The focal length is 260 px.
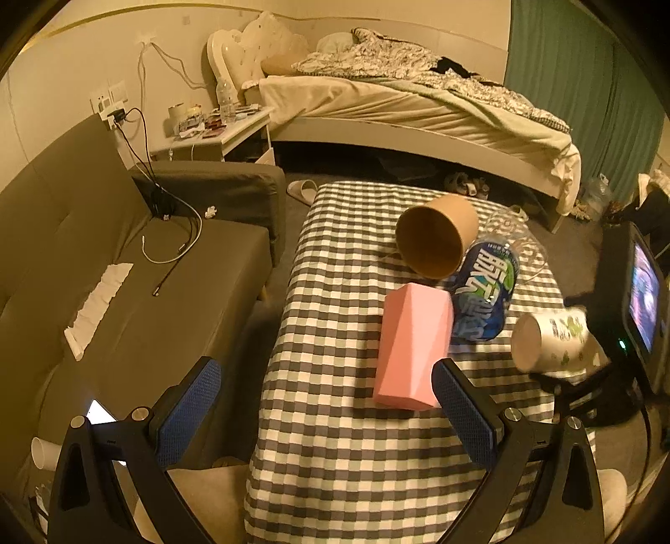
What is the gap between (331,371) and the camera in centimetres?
22.7

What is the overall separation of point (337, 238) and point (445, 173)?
145.3cm

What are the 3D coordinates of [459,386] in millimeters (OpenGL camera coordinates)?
(51, -38, -83)

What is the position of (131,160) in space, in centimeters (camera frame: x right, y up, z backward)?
(-73.1, 47.6, -68.2)

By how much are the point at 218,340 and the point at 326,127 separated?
44.48 inches

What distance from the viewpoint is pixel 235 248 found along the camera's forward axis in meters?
0.62

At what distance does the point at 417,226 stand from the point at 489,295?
0.409 ft

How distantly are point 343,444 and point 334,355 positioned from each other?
3.30 inches

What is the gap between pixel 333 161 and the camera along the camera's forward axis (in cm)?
154.4

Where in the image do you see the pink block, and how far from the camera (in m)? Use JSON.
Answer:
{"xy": [411, 342], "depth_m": 0.186}

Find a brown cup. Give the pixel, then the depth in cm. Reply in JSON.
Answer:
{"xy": [435, 234], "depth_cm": 29.2}

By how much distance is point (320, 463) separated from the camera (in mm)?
176

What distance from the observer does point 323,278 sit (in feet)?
0.96

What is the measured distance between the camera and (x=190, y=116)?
2.505 feet

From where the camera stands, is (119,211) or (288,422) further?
(119,211)

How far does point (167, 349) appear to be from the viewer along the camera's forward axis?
456 millimetres

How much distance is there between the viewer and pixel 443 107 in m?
0.91

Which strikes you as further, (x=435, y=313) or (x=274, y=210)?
(x=274, y=210)

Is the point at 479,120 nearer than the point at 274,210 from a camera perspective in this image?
No
